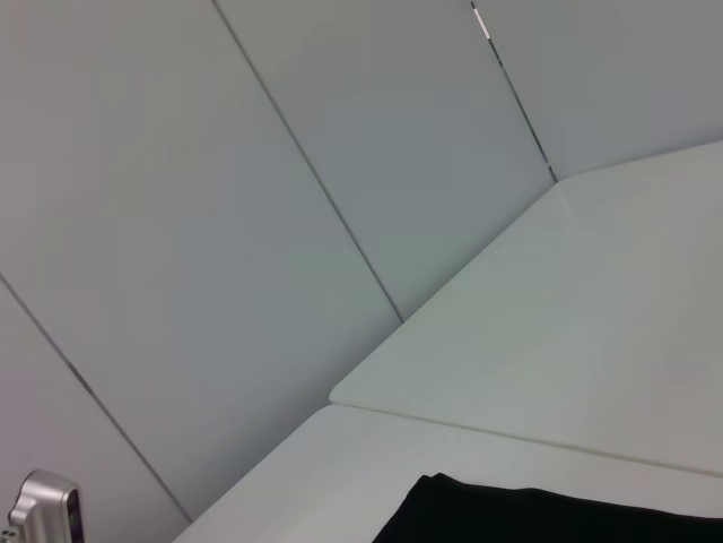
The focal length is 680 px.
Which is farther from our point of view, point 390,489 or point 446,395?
point 446,395

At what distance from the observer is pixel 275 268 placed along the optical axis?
92.3cm

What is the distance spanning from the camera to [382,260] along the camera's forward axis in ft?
3.315

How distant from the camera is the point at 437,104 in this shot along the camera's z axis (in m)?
1.055

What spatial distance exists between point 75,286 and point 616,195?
2.368ft

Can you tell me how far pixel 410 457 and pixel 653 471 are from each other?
24.8 centimetres

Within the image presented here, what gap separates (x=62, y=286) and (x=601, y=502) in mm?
615

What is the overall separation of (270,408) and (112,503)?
0.722ft

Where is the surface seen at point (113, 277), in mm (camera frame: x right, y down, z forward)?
(-302, 4, 818)

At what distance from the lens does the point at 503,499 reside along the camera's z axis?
21.06 inches

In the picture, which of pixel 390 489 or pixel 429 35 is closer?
pixel 390 489

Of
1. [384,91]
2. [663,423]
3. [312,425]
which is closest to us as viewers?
[663,423]

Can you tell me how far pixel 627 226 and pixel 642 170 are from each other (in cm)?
18.0

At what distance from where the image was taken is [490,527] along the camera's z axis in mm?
516

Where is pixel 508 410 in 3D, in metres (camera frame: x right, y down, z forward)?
(0.133, 0.128, 0.647)

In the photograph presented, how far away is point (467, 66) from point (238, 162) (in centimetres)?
41.5

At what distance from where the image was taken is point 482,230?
1.105 m

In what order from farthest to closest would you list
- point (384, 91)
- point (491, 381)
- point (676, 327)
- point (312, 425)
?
point (384, 91) > point (312, 425) > point (491, 381) > point (676, 327)

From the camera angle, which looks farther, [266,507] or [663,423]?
[266,507]

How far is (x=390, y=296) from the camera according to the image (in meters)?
1.020

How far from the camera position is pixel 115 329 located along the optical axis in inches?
32.30

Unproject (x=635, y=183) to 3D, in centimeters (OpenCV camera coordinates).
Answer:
(37.6, -12.7, 96.8)

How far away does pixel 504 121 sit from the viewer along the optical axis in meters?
1.120
